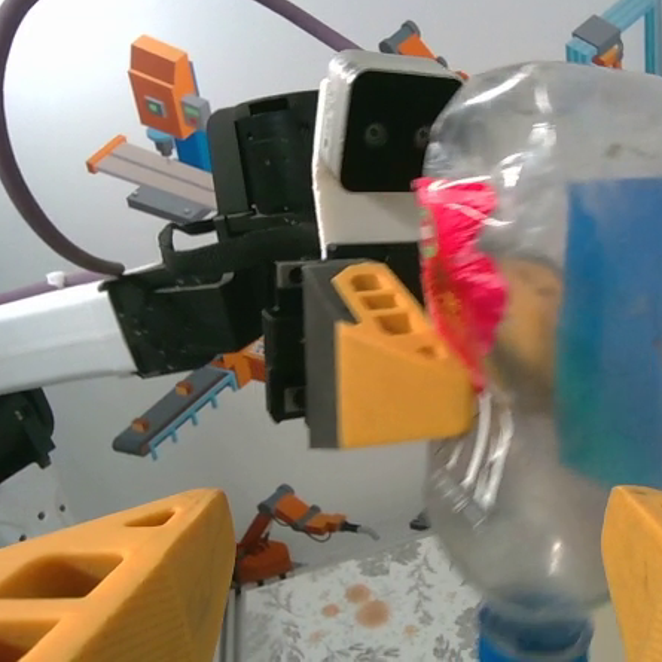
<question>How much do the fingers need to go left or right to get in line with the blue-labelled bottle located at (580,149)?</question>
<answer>Something like 3.0 cm right.</answer>
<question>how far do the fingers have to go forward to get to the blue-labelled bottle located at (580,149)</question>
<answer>About 4.0 cm.</answer>
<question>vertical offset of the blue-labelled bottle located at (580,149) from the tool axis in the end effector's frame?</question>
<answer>It's 5.0 cm up in the gripper's frame.</answer>
